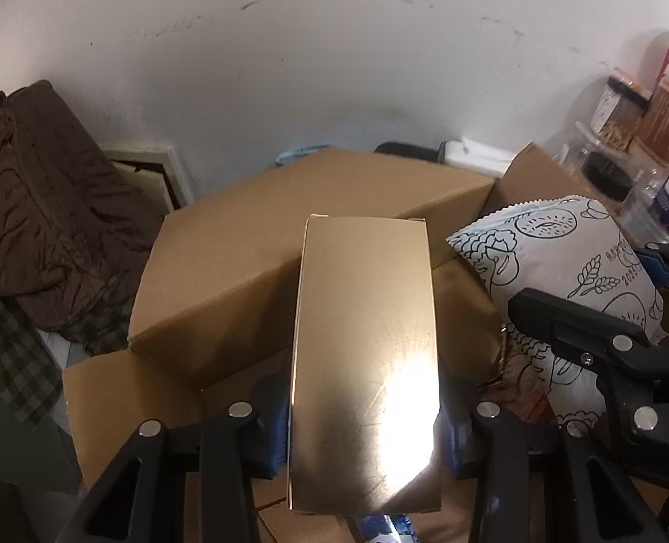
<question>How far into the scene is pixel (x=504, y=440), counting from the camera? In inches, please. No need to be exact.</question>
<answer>approx. 2 inches</answer>
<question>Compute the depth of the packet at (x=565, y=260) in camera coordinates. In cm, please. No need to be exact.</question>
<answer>approx. 8 centimeters</answer>
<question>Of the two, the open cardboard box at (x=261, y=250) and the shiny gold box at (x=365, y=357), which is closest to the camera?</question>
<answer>the shiny gold box</answer>
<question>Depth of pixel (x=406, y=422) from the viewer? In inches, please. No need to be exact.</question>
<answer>approx. 3 inches</answer>
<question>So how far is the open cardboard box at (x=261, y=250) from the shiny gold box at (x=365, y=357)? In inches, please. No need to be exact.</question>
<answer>approx. 4 inches</answer>
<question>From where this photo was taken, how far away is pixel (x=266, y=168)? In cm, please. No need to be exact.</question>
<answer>approx. 53 centimeters</answer>
